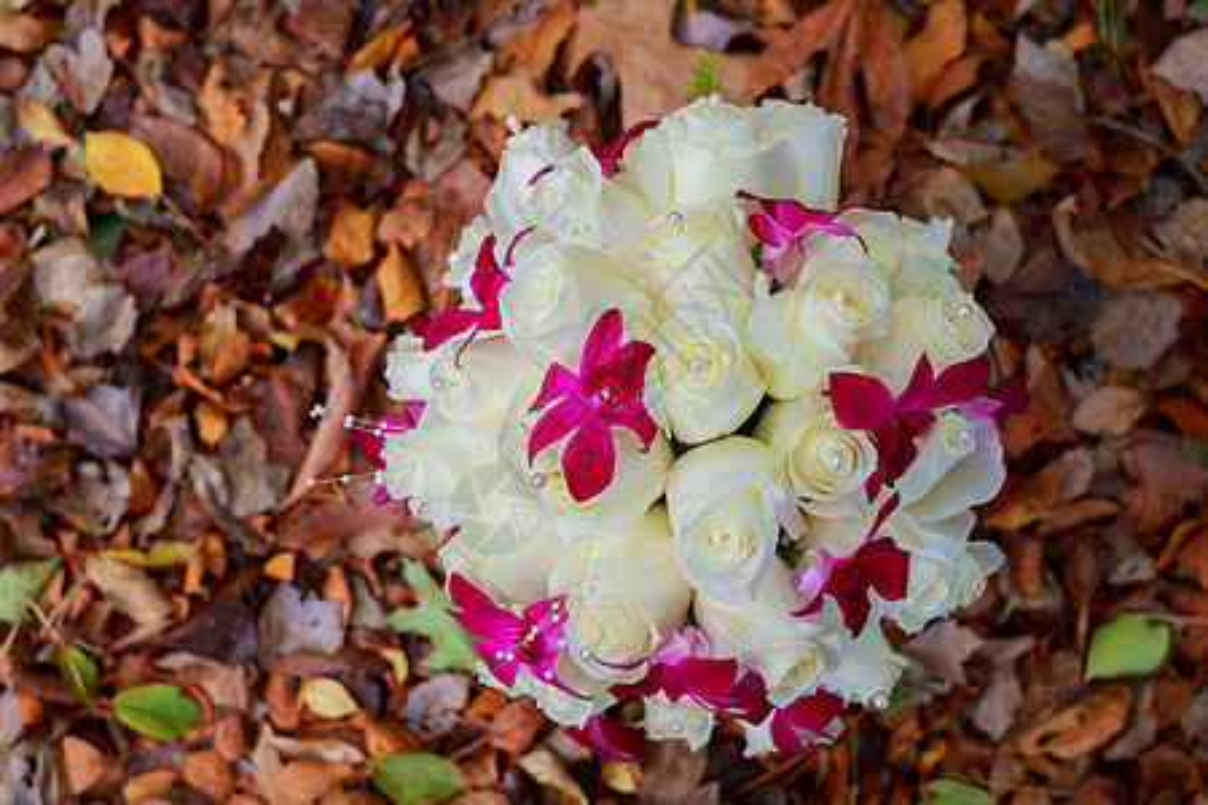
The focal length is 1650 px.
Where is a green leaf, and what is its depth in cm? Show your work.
Position in the image: (433, 623)
Opposite edges: (404, 567), (471, 672)
Size in pixels = √((471 − 404)² + (672 − 567)²) = 125 px
Physical size ≈ 6.5 cm
Depth = focal length × physical size / size in pixels = 1650 × 6.5 / 125 = 85.8 cm
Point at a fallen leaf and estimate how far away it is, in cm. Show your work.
Position in the image: (1077, 725)
Opposite edges: (1021, 752), (1131, 701)
Size in pixels = √((1131 − 1021)² + (752 − 701)²) = 121 px
Physical size ≈ 6.3 cm
Depth = focal length × physical size / size in pixels = 1650 × 6.3 / 121 = 85.9 cm
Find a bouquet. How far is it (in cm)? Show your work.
Position in the image: (699, 430)
Opposite edges: (656, 124), (752, 752)
Size in pixels = √((752 − 656)² + (752 − 124)²) = 635 px
Physical size ≈ 23.0 cm
Depth = focal length × physical size / size in pixels = 1650 × 23.0 / 635 = 59.8 cm
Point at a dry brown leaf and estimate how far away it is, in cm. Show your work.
Position in the image: (522, 97)
Opposite edges: (476, 97), (581, 100)
Size in pixels = √((581 − 476)² + (100 − 97)²) = 105 px
Physical size ≈ 5.6 cm
Depth = focal length × physical size / size in pixels = 1650 × 5.6 / 105 = 88.0 cm
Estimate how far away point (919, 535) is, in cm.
60.2
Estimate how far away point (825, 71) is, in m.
0.858
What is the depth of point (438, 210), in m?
0.884
